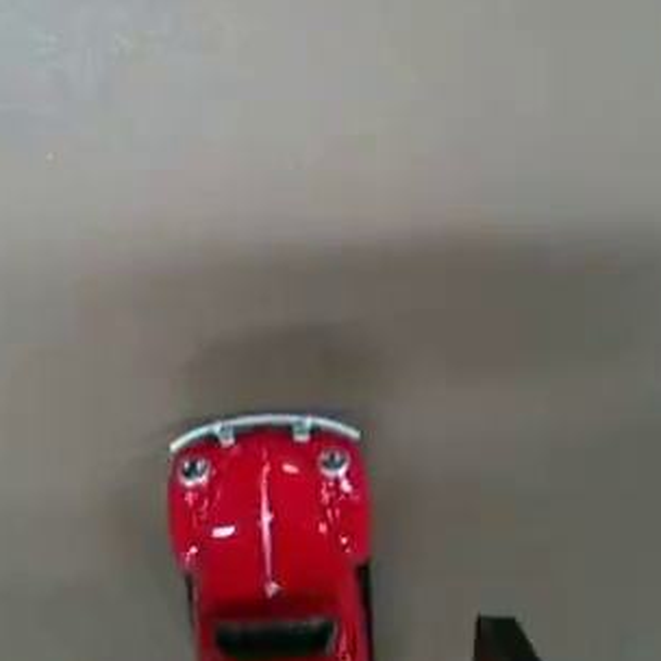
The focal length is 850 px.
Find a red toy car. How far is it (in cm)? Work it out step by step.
Position in the image: (272, 627)
Edge pixels: (197, 643), (370, 631)
Size in pixels = sqrt((370 - 197)^2 + (643 - 631)^2) = 173 px
True size ≈ 3.8 cm
Distance = focal length * true size / size in pixels = 850 * 3.8 / 173 = 18.7 cm
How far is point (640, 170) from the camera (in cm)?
18.7
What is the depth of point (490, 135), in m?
0.186
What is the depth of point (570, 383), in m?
0.198
